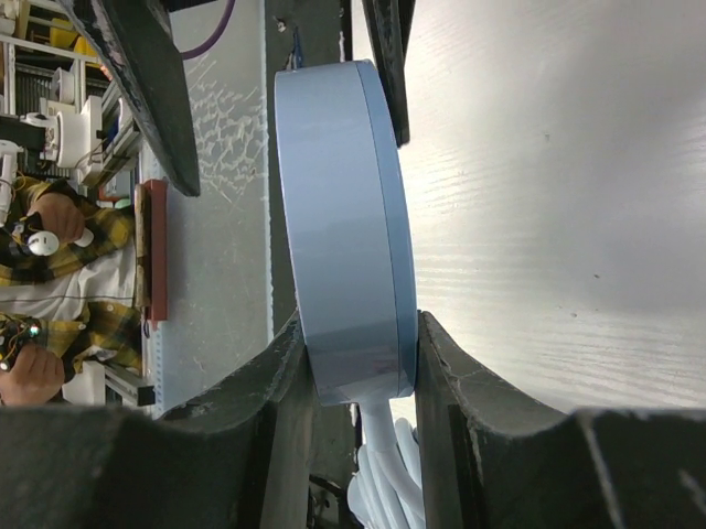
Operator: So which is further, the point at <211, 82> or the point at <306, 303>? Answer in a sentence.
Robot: Measured from the camera, the farther of the point at <211, 82> and the point at <306, 303> is the point at <211, 82>.
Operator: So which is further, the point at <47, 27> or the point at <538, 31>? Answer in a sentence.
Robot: Measured from the camera, the farther of the point at <47, 27> and the point at <538, 31> is the point at <47, 27>.
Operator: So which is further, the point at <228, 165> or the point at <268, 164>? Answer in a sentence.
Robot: Measured from the camera, the farther of the point at <228, 165> and the point at <268, 164> is the point at <228, 165>.
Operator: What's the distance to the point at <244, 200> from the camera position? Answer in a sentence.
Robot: In this image, the depth of the point at <244, 200> is roughly 19.0 in.
